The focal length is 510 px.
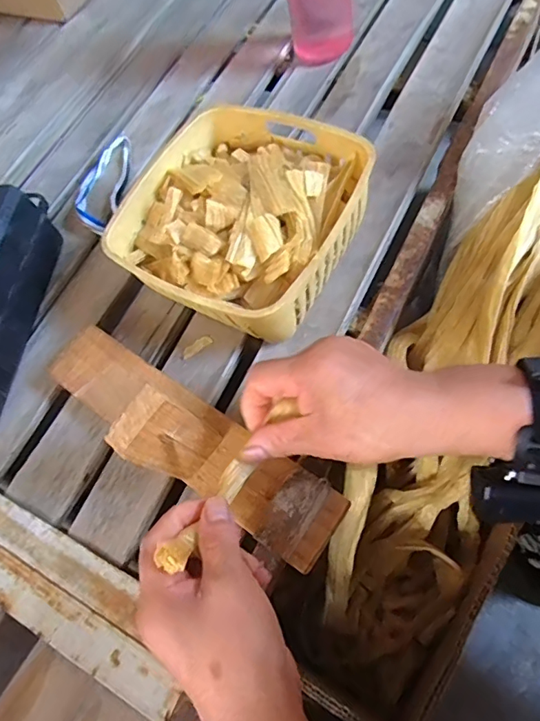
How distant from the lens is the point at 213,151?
1.556 feet

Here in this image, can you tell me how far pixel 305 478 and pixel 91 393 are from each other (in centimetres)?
19.9

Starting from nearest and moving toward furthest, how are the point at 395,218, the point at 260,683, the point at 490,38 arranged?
1. the point at 260,683
2. the point at 395,218
3. the point at 490,38

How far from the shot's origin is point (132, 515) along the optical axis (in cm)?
40.2

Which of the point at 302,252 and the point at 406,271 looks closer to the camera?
the point at 302,252

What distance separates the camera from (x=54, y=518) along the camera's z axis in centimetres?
41.4

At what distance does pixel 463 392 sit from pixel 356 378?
0.06 meters

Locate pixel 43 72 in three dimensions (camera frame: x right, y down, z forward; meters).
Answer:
(-0.301, -0.382, 0.671)

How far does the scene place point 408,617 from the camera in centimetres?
51.9

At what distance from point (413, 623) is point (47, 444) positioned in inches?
15.68

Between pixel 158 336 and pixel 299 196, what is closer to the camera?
pixel 299 196

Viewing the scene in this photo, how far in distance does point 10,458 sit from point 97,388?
10.4 centimetres

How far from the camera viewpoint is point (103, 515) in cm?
40.8

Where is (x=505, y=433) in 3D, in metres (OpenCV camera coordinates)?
(0.127, 0.040, 0.273)

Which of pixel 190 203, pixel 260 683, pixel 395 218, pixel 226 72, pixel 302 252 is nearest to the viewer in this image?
pixel 260 683

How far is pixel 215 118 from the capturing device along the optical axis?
46.0cm

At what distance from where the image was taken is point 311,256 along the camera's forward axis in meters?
0.36

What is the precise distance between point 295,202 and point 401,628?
16.96 inches

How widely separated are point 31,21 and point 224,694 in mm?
895

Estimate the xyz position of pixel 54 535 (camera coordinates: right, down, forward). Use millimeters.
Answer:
(-173, 141, 406)

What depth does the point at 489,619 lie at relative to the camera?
2.097 feet

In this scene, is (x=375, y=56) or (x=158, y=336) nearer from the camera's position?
(x=158, y=336)

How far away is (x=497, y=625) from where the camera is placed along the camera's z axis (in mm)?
634
